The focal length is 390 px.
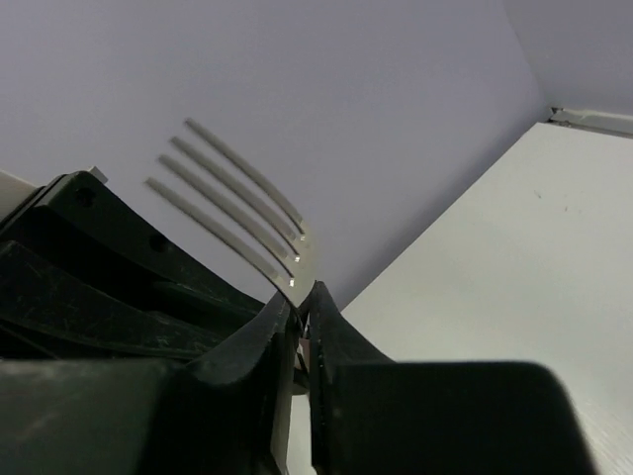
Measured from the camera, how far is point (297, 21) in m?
0.545

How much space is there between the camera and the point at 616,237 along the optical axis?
1.558 feet

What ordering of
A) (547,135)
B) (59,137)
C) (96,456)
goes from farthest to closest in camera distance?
(547,135) → (59,137) → (96,456)

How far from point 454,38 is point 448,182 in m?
0.242

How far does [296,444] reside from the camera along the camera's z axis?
0.282ft

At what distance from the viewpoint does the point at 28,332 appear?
5.20 inches

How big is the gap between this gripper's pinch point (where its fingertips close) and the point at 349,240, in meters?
0.572

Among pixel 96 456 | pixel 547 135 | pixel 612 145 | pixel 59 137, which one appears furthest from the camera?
pixel 547 135

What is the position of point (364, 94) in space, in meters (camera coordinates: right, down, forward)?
(0.073, -0.230, 0.614)

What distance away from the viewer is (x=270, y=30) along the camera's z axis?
541mm

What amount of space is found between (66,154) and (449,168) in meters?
0.613

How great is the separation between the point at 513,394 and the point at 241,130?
59.6cm

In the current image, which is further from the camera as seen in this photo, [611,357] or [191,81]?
[191,81]

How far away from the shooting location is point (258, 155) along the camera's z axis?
1.994 feet

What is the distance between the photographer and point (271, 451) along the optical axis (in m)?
0.064

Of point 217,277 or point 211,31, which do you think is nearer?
point 217,277

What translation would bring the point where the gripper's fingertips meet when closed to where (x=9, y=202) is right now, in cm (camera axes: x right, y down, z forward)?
(-12.2, -3.5, 1.0)

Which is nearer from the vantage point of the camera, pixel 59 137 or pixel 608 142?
pixel 59 137

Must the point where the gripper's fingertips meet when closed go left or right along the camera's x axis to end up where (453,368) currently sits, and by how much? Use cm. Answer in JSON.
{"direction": "right", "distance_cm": 1.7}

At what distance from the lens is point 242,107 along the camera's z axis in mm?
572

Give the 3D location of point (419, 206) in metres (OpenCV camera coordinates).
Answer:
(0.189, -0.063, 0.729)

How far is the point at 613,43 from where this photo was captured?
51.1 centimetres

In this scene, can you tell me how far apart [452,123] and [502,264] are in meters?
0.269

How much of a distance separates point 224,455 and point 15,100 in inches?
24.10

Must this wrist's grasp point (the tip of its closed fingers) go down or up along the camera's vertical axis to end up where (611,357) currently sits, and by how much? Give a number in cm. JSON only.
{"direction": "down", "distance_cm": 10.3}

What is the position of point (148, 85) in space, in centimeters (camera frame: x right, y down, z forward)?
(-23.0, -20.9, 52.5)

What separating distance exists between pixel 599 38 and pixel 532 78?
0.539 feet
